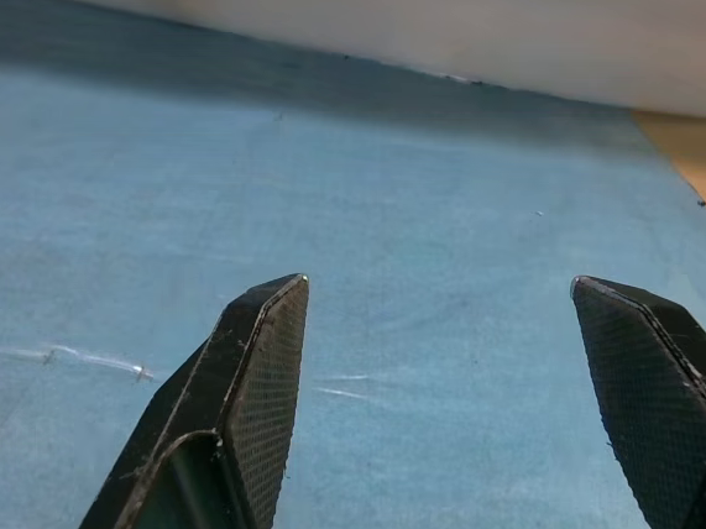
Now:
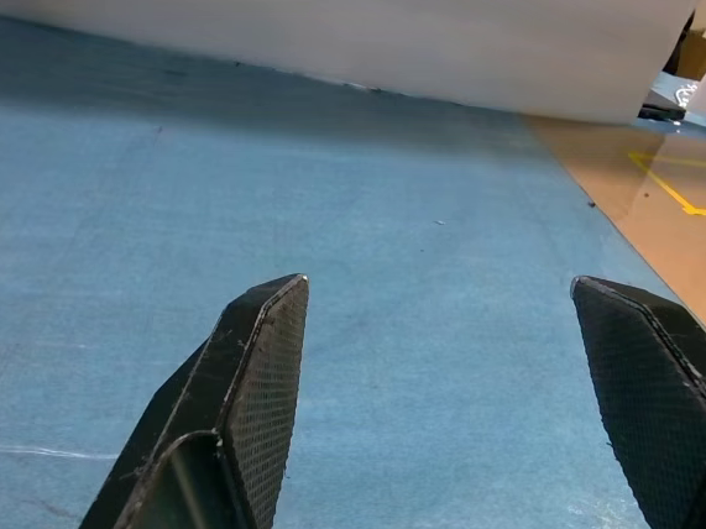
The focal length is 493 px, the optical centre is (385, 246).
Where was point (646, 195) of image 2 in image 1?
out of view
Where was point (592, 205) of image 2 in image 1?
[703, 204]
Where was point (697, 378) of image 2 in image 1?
on the gripper
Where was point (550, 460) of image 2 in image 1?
hidden
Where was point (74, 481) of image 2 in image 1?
hidden
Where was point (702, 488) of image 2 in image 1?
on the gripper
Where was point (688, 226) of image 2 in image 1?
out of view
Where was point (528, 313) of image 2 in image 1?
hidden
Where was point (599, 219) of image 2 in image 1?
out of view
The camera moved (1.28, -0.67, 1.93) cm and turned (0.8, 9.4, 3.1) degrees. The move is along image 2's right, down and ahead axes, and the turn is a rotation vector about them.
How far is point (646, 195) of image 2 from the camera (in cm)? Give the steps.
Match in image 1: out of view, so can't triangulate
Depth by eye ≈ 49.4 cm
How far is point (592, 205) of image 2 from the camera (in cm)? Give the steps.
Match in image 1: (703, 204)
Lens distortion: small
With the camera's turn undone = (703, 204) rotated by (-0.8, -9.4, -3.1) degrees = (596, 201)
Disparity in x = 596 - 592 = 4 px, too small to triangulate
Depth by eye ≈ 44.9 cm
